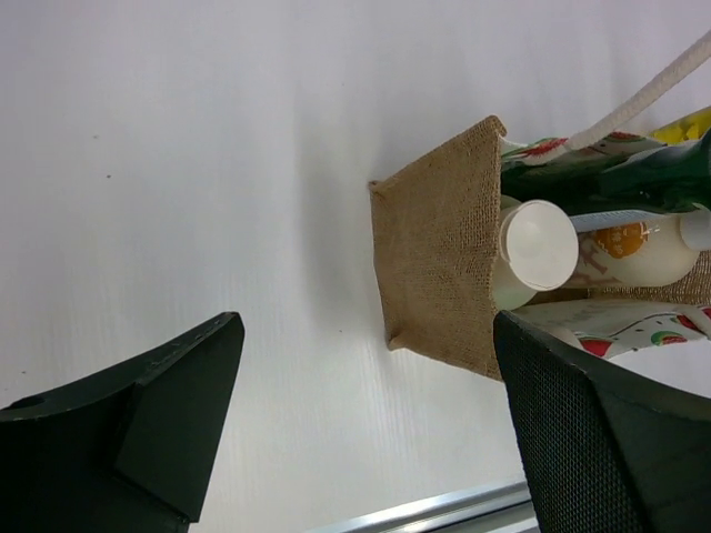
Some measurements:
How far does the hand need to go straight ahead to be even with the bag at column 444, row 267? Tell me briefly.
3.1 inches.

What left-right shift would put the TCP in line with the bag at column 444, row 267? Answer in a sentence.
It comes to 1.8 inches to the right.

